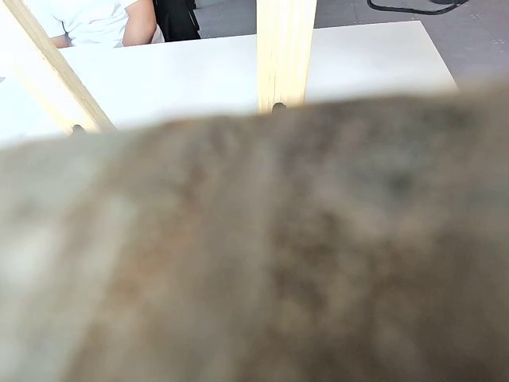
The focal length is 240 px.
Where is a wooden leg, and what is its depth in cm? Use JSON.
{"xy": [285, 21], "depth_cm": 8.7}
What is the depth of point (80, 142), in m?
0.081
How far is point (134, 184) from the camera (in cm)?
6.8
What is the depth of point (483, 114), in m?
0.071
